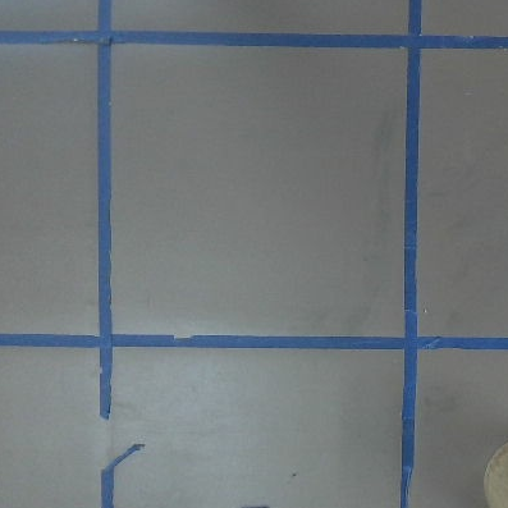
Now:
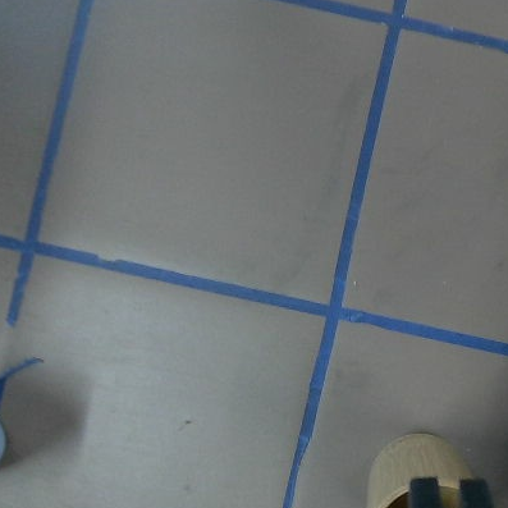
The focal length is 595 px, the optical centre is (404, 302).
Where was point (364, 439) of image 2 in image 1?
[464, 458]
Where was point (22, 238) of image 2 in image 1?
[97, 334]
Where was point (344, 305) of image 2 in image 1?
[420, 334]
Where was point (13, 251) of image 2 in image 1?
[91, 348]
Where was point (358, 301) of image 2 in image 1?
[433, 327]
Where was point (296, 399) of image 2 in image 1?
[392, 434]
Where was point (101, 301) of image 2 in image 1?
[186, 378]
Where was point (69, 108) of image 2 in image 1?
[112, 196]
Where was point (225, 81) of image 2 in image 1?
[258, 137]
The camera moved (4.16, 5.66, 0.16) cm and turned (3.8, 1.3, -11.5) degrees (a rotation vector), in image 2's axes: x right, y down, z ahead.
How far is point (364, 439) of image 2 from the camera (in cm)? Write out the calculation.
Same point in image 1: (464, 458)
Lens distortion: small
With the camera's turn undone = (464, 458) rotated by (-3.8, -1.3, 11.5) degrees = (415, 508)
Shift in y = 508 - 439 = 69 px
Pixels from centre = 508 - 302 = 206 px
Depth = (focal length * move down - pixels from centre * move ahead) / shift = (595 * 5.66 - 206 * 0.16) / 69 = (3367.7 - 32.96) / 69 = 3334.74 / 69 = 48.3 cm
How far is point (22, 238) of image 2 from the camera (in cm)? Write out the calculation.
Same point in image 1: (97, 334)
Lens distortion: small
With the camera's turn undone = (97, 334) rotated by (-3.8, -1.3, 11.5) degrees = (75, 310)
Shift in y = 310 - 238 = 72 px
Pixels from centre = 310 - 302 = 8 px
Depth = (focal length * move down - pixels from centre * move ahead) / shift = (595 * 5.66 - 8 * 0.16) / 72 = (3367.7 - 1.28) / 72 = 3366.42 / 72 = 46.8 cm
